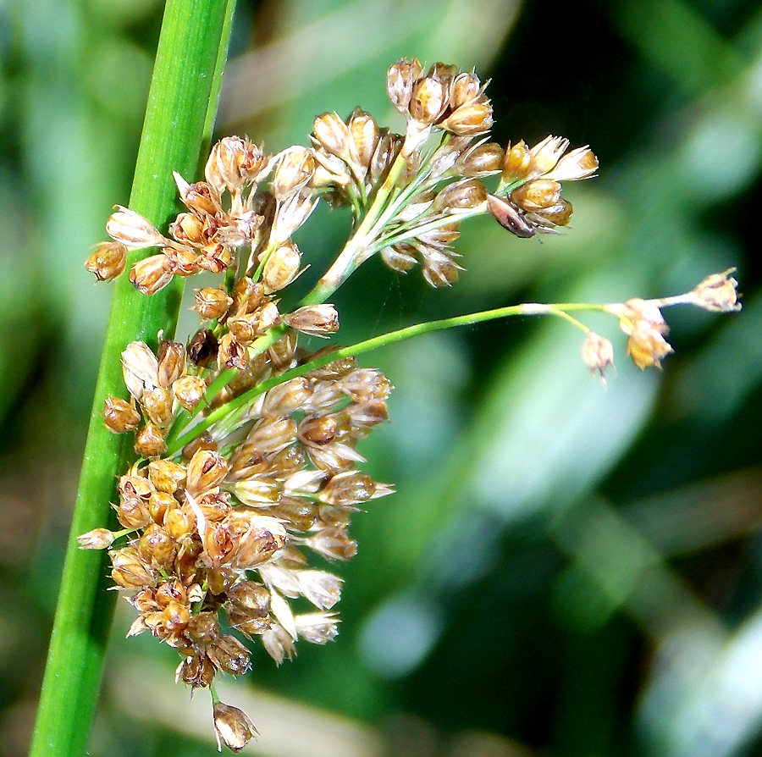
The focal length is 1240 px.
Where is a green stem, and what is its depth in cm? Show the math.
Pixel: (383, 343)
Edges: (170, 444), (607, 306)
Span in pixels = sqrt((607 - 170)^2 + (444 - 306)^2) = 458 px
Actual span ≈ 2.0 cm
Depth = focal length * actual span / span in pixels = 1240 * 2.0 / 458 = 5.4 cm
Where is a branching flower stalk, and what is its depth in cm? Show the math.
Pixel: (288, 395)
Edges: (130, 634), (481, 85)
Span in pixels = sqrt((481 - 130)^2 + (634 - 85)^2) = 652 px
Actual span ≈ 2.9 cm
Depth = focal length * actual span / span in pixels = 1240 * 2.9 / 652 = 5.5 cm
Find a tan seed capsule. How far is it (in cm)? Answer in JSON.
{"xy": [281, 267], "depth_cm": 5.4}
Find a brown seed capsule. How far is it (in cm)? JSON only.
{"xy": [132, 229], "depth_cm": 5.4}
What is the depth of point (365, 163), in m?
0.058
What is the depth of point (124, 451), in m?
0.056
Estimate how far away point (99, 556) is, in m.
0.057
